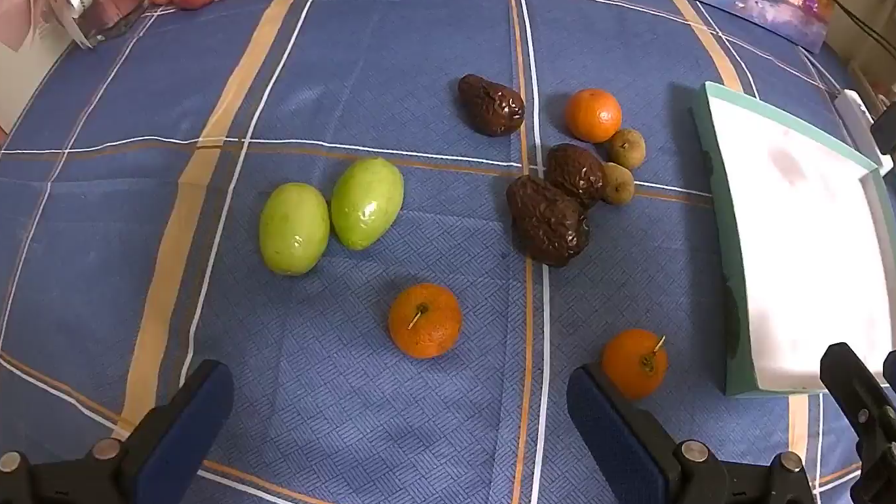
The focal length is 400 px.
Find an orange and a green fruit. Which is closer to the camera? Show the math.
Orange: pixel (424, 320), depth ≈ 18.4 cm
Green fruit: pixel (293, 223), depth ≈ 20.4 cm
Comparison: 18.4 < 20.4
Closer to the camera: orange
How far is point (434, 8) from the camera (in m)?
0.315
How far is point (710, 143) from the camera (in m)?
0.216
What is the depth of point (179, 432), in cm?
7.2
